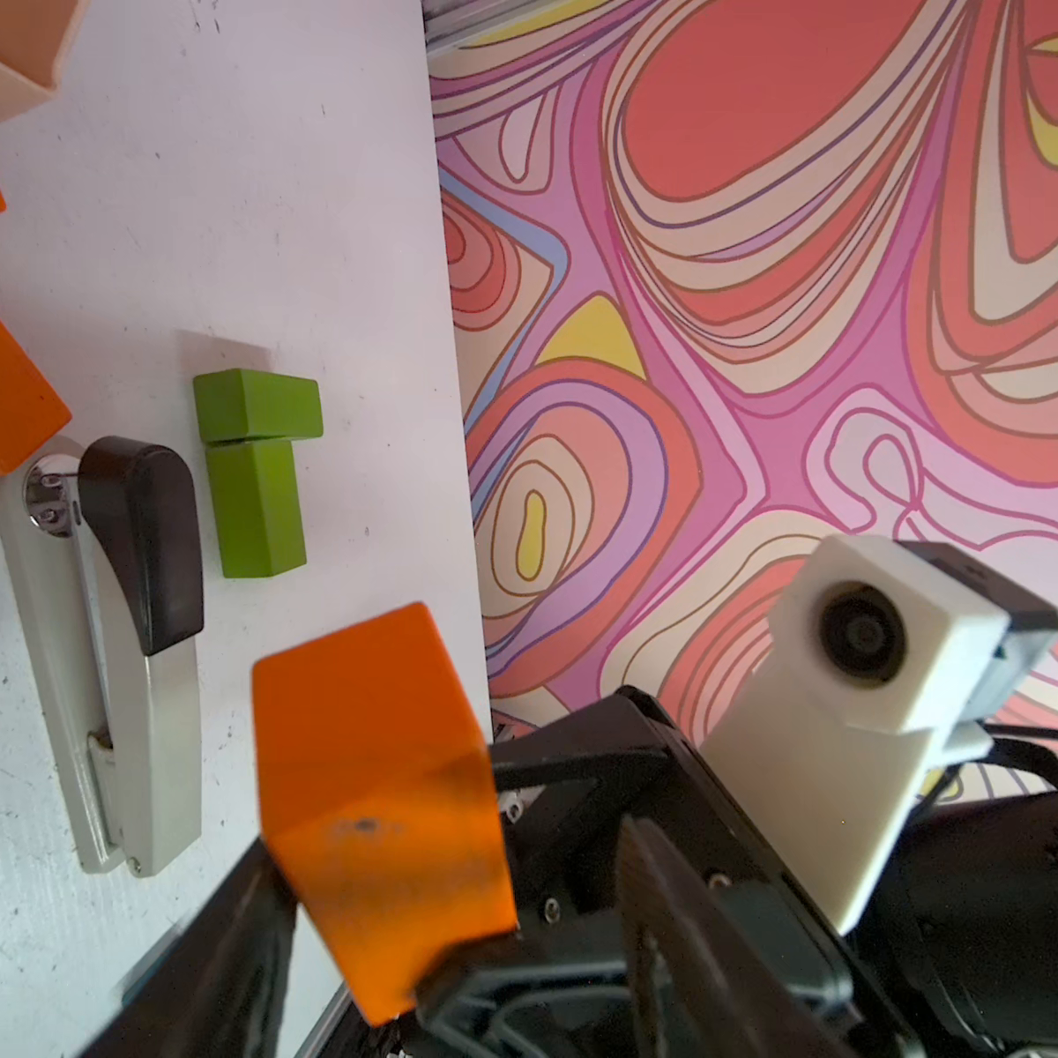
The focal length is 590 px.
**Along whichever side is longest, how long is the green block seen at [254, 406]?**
63 millimeters

